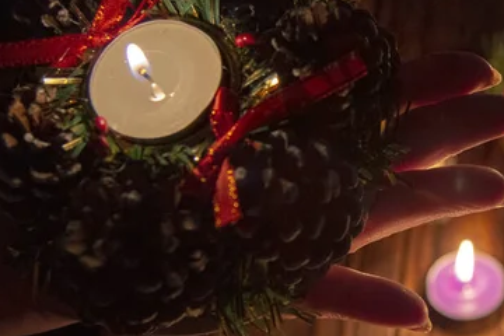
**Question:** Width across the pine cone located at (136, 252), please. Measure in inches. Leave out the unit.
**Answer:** 1.8

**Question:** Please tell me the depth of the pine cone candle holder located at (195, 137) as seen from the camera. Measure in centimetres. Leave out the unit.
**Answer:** 37.8

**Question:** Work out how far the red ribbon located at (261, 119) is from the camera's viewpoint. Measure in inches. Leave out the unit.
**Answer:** 14.5

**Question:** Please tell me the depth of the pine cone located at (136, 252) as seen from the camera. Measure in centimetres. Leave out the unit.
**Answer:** 35.0

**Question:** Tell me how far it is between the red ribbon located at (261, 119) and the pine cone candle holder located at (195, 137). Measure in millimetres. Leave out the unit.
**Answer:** 24

